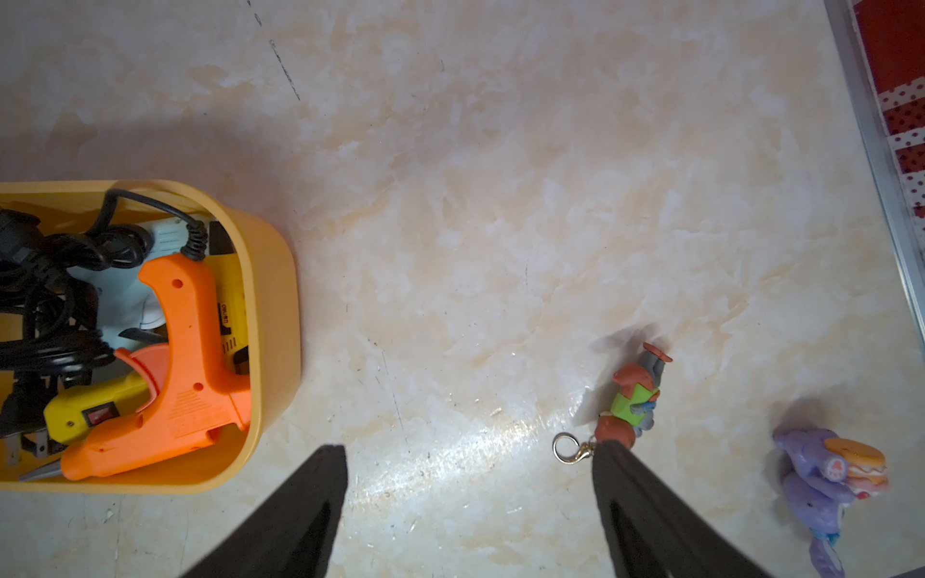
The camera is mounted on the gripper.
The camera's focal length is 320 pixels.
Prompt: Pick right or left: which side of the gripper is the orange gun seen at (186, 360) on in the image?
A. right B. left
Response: B

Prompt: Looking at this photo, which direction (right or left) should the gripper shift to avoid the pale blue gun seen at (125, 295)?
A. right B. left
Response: A

